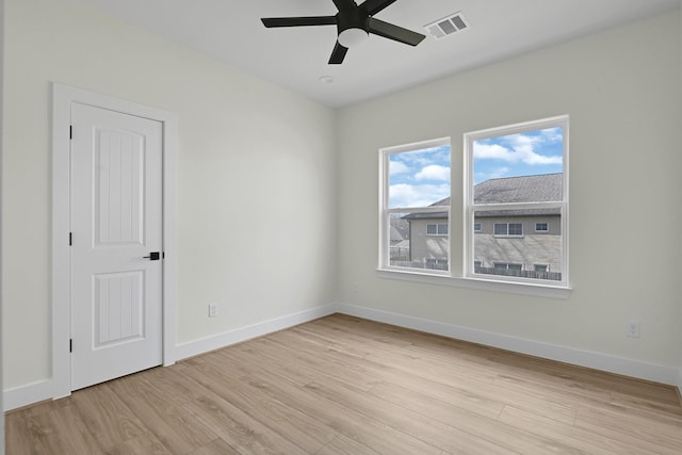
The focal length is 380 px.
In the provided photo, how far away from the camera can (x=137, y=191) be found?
3195 mm

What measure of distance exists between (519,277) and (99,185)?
3.76 metres

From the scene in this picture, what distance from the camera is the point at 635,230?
308cm

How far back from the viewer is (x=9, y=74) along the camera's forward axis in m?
2.56

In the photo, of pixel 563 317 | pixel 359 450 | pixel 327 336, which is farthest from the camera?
pixel 327 336

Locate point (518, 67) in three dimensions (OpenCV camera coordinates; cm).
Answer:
(168, -151, 363)

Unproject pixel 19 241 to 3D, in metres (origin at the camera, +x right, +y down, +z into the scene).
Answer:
(-2.20, 0.09, 2.63)

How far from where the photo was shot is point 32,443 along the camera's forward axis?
2266mm

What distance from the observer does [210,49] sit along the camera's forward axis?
354 centimetres

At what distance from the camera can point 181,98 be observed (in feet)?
11.4

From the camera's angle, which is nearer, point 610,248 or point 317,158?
point 610,248

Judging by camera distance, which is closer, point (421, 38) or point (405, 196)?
point (421, 38)

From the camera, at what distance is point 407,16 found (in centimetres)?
302

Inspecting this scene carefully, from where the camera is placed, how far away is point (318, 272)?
4.92 m

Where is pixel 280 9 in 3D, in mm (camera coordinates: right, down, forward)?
(-458, -1661, 2922)

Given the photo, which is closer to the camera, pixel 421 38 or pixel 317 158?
pixel 421 38

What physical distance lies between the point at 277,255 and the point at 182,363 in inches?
58.7

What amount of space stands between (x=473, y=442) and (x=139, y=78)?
11.9ft

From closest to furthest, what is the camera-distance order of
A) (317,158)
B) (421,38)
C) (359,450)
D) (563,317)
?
(359,450) < (421,38) < (563,317) < (317,158)

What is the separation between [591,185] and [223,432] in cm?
340

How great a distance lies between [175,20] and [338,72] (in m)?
1.59

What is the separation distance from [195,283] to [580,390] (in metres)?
3.30

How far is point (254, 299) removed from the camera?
4.11m
